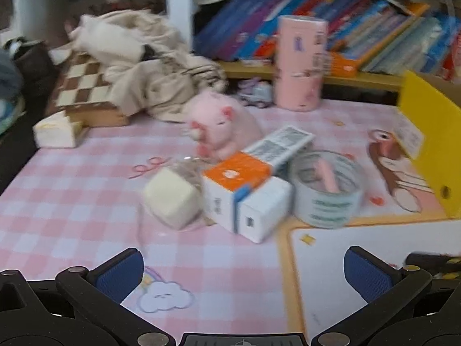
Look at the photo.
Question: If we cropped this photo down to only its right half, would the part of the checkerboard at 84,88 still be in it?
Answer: no

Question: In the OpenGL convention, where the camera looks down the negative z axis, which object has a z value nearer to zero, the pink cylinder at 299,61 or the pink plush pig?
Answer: the pink plush pig

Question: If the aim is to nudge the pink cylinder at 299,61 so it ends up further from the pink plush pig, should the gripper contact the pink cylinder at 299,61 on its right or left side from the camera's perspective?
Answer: left

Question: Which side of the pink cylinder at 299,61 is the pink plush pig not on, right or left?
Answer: right

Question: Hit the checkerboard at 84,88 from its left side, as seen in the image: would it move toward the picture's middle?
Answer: yes

